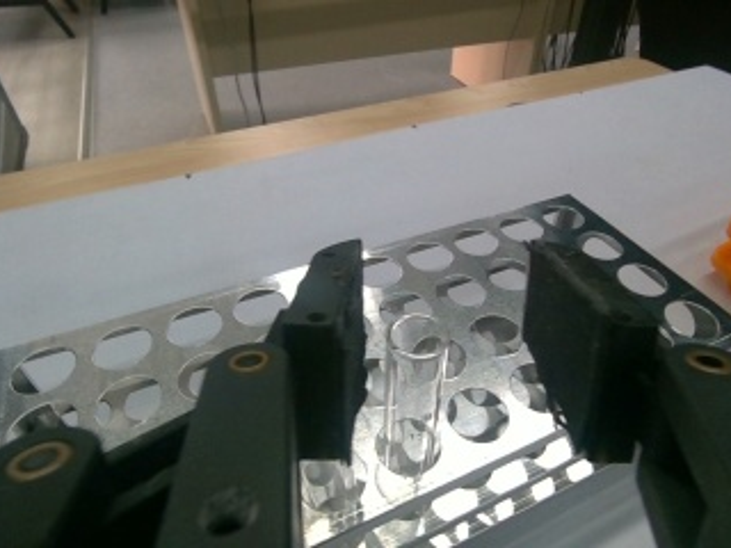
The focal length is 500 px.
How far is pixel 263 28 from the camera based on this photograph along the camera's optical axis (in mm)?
1374

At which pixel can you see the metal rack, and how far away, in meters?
(92, 371), 0.163 meters

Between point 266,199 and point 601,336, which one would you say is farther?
point 266,199

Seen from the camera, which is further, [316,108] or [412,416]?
[316,108]

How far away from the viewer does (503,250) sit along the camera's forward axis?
204mm

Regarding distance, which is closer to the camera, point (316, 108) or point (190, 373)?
point (190, 373)

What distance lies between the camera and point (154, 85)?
7.592ft

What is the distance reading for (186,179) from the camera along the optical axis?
389mm

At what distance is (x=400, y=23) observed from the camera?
1.476 meters

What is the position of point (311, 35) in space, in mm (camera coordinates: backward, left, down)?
(-1421, 151, -681)

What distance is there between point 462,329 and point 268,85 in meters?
2.173

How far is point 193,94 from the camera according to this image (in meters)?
2.214

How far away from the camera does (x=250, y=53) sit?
4.631 feet

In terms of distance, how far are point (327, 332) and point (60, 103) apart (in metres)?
2.565

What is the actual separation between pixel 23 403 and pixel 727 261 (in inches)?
13.41

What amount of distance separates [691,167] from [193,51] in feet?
4.877

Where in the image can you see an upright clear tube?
(416, 396)

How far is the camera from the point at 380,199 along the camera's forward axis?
0.363 meters

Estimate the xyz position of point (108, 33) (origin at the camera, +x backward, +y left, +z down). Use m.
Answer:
(-2.930, 1.474, -1.389)
